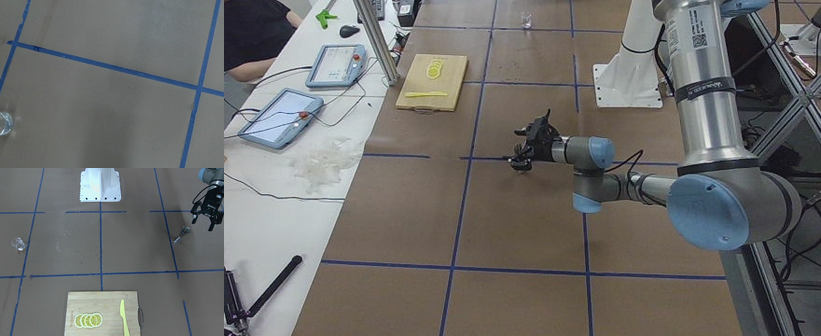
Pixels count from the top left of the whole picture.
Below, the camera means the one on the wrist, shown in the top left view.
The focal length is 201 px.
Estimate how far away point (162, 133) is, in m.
0.40
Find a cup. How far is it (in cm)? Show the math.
Location: (1, 124)
Edge pixels: (2, 112), (2, 135)
Size in pixels = 135 - 112 = 23 px
Real size ≈ 4.6 cm
Depth = focal length × real size / size in pixels = 201 × 4.6 / 23 = 40.2 cm
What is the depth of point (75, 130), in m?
0.40
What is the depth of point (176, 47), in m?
0.42
